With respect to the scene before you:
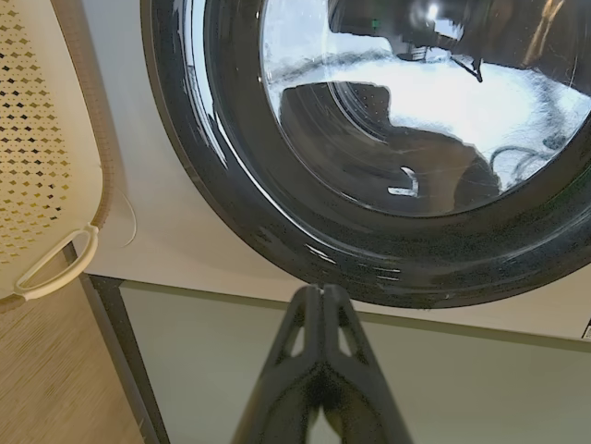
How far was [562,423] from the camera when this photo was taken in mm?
553

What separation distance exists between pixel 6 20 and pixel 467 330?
0.585 metres

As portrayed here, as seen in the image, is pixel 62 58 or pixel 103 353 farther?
pixel 103 353

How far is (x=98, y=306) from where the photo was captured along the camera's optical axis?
0.738 meters

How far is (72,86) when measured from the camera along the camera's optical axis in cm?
47.0

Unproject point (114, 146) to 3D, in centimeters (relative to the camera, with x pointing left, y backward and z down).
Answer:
(20.8, -53.3, -8.6)

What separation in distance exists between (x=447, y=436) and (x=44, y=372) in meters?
0.584

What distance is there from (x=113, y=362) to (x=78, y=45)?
555mm

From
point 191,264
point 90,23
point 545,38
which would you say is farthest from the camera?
point 191,264

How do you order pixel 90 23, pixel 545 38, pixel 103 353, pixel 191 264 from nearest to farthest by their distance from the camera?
1. pixel 545 38
2. pixel 90 23
3. pixel 191 264
4. pixel 103 353

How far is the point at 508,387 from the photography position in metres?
0.550

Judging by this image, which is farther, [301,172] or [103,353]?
[103,353]

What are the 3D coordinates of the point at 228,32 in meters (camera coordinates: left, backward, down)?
(0.061, -0.425, -0.175)

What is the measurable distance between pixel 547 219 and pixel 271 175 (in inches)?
10.86

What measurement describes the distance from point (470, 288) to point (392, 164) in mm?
151

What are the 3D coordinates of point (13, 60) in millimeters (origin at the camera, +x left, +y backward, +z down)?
(284, -467, -162)

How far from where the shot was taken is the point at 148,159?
0.528 meters

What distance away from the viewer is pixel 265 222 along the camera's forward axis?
481mm

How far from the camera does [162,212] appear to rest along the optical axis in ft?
1.841

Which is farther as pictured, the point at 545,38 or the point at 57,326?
the point at 57,326

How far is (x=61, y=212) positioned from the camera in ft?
1.655

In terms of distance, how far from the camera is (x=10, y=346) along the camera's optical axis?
23.04 inches

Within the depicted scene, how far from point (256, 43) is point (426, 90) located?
170 mm
